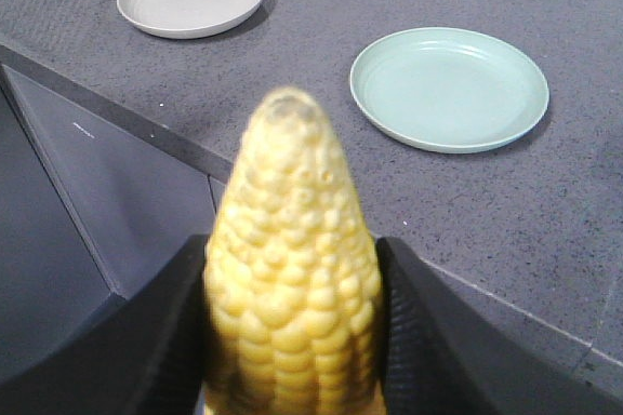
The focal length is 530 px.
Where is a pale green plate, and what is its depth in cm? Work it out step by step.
Location: (443, 89)
Endpoints: (351, 76), (548, 104)
Size in the image = √((548 − 351)² + (104 − 76)²) = 199 px
Real size ≈ 19.6 cm
Distance from the camera = focal length × real size / size in the image = 530 × 19.6 / 199 = 52.2 cm
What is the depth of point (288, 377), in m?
0.095
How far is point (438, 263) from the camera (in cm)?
43.2
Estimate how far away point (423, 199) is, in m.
0.480
